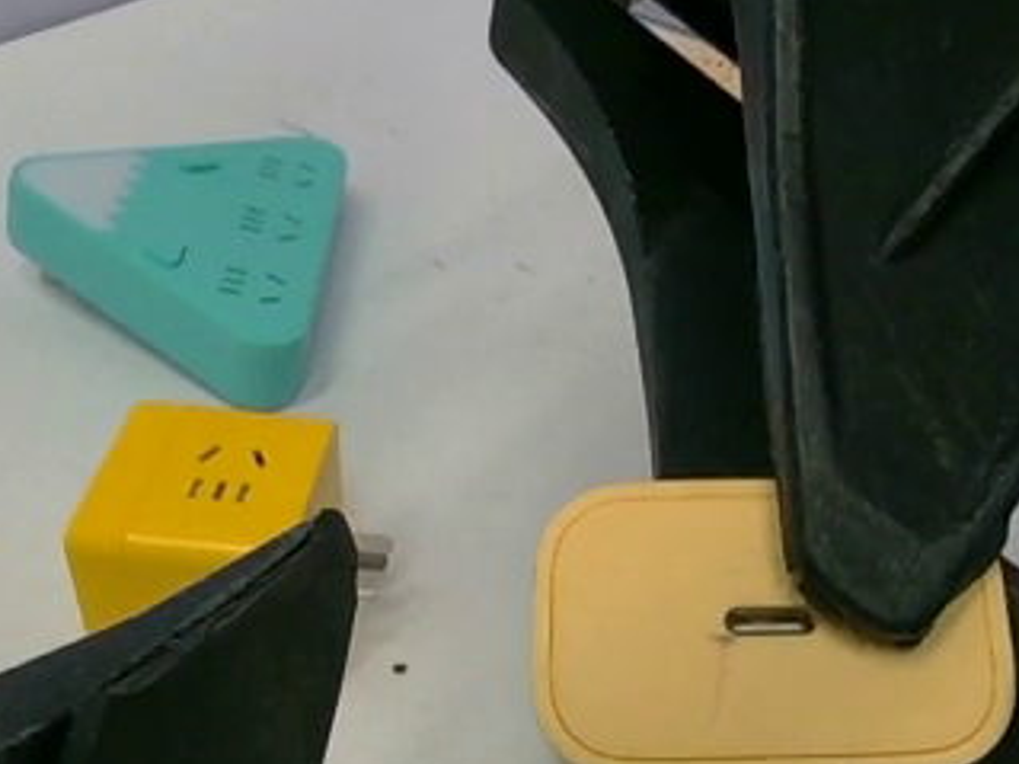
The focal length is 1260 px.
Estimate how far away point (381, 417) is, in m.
0.456
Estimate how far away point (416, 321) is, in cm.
50.3
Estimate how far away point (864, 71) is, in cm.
12.5
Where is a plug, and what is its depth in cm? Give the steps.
Pixel: (196, 487)
Edges: (67, 548), (309, 418)
Apparent span = √((309 − 67)² + (548 − 418)²) = 275 px
Actual span ≈ 7.3 cm
Distance from the camera = focal length × actual span ÷ apparent span = 1260 × 7.3 ÷ 275 = 33.4 cm
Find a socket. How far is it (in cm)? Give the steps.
Pixel: (196, 241)
Edges: (46, 271), (327, 271)
Apparent span = 327 − 46 = 281 px
Actual span ≈ 10.2 cm
Distance from the camera = focal length × actual span ÷ apparent span = 1260 × 10.2 ÷ 281 = 45.7 cm
